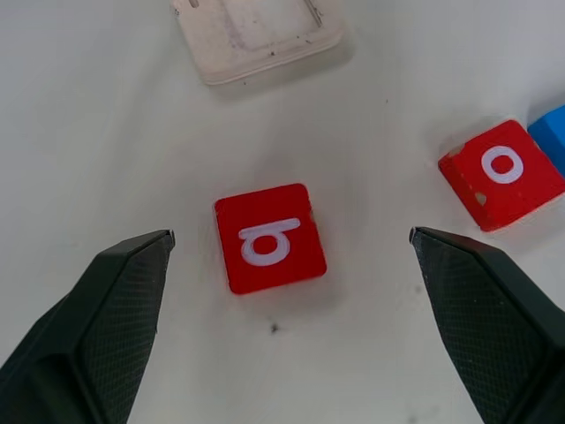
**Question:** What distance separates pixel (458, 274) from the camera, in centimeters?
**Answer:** 7.9 centimeters

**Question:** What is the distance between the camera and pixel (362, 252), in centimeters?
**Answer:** 13.2 centimeters

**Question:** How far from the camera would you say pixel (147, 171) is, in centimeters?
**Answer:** 14.4 centimeters

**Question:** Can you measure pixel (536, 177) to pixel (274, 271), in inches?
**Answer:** 3.9 inches

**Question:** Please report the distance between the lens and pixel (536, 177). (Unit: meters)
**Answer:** 0.123 meters

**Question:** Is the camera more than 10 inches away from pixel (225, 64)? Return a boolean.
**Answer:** false

